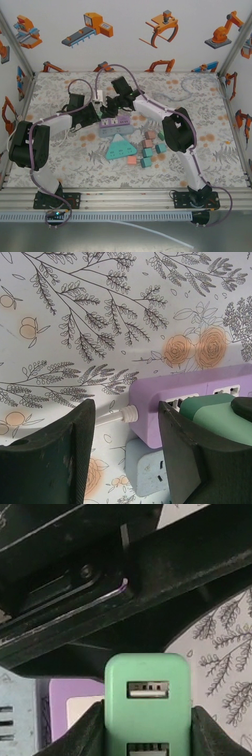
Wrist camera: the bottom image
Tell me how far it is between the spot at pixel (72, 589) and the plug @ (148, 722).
44 millimeters

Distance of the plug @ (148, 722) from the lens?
122 millimeters

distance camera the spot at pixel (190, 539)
106 millimeters

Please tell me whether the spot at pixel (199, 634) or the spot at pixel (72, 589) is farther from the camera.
The spot at pixel (199, 634)

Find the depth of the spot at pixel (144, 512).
98 millimeters

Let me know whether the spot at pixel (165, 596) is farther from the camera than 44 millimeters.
Yes

